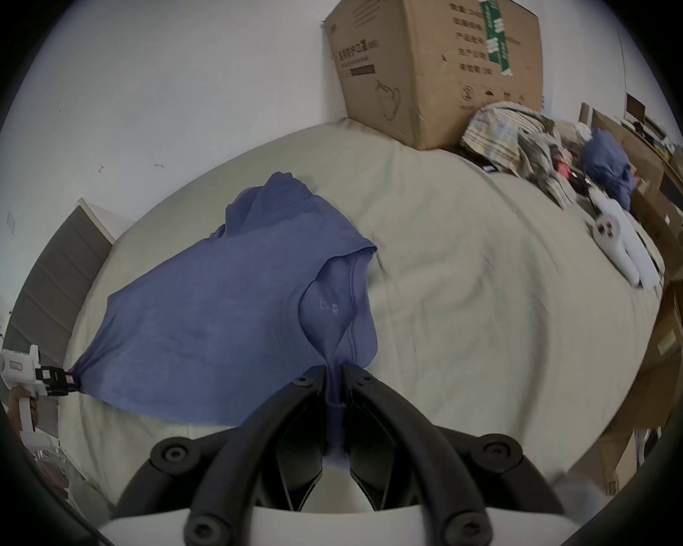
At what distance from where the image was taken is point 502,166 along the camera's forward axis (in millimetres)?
319

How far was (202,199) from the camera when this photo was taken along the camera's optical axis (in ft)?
1.782

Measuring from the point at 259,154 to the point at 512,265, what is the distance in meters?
0.825

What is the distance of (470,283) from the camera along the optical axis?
0.201m

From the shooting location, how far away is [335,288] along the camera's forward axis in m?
0.187

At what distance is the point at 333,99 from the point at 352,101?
4.73 inches

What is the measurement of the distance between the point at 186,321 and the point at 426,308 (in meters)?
0.286

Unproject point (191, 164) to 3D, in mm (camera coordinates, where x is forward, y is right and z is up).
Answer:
(758, -700, 511)

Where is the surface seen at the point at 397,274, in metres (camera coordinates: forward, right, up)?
(0.227, 0.061, -0.002)

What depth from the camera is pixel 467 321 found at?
0.580ft

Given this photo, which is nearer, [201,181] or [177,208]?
[177,208]

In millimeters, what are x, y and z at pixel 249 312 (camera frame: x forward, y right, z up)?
(217, -100, -43)

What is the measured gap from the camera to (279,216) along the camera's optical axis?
11.53 inches

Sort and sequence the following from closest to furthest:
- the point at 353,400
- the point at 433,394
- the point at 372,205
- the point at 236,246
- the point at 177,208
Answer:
1. the point at 353,400
2. the point at 433,394
3. the point at 236,246
4. the point at 372,205
5. the point at 177,208

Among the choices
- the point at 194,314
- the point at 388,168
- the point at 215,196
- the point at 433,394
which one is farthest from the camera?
the point at 215,196

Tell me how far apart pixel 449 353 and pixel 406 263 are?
0.360ft

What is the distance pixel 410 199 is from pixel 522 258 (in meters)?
0.184

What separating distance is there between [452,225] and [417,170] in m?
0.171

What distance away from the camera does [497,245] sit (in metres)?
0.221

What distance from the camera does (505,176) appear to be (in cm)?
31.1

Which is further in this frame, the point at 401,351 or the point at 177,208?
the point at 177,208

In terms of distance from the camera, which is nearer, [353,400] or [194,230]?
[353,400]

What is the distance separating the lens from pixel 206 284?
0.840 ft
